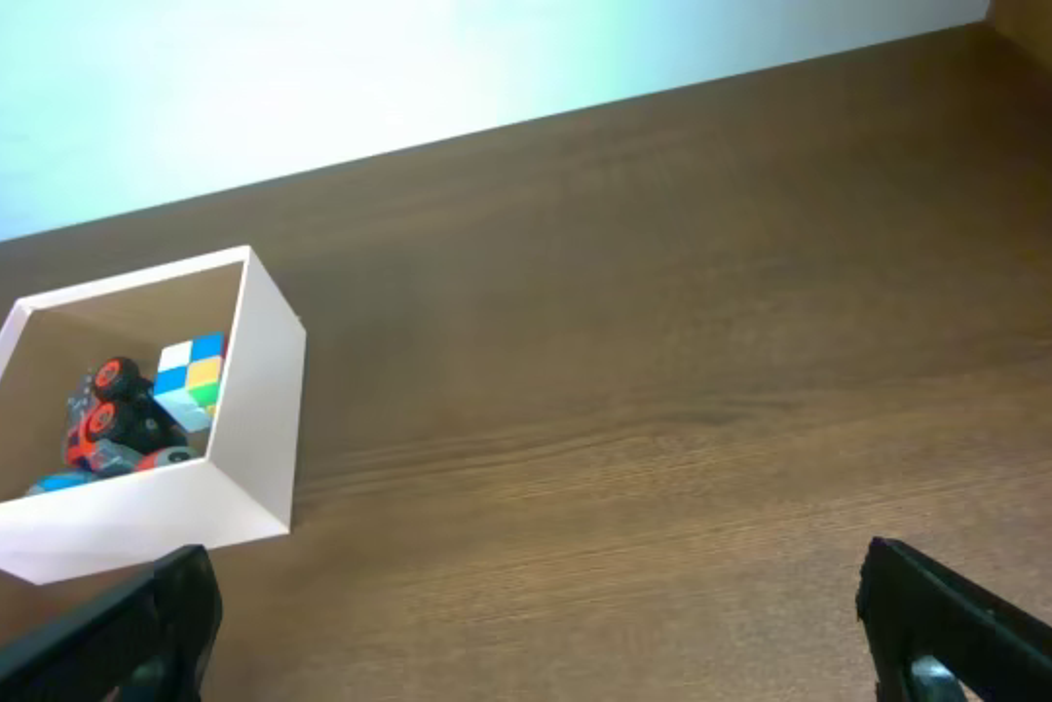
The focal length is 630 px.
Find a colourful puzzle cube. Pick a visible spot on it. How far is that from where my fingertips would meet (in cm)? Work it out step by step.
Where the fingertips would meet: at (521, 581), depth ≈ 9.5 cm
Colourful puzzle cube: at (191, 359), depth ≈ 47.6 cm
Forward = object depth − fingertip depth = 47.6 − 9.5 = 38.1 cm
Right of the fingertips ≈ -25.0 cm
Down from the fingertips ≈ -2.6 cm
Distance = √(forward² + right² + down²) = √(38.1² + (-25.0)² + (-2.6)²) = 45.6 cm
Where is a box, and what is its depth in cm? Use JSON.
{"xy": [106, 525], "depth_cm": 38.6}
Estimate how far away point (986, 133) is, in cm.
57.2
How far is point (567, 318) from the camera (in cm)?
51.2
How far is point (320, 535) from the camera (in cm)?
42.6
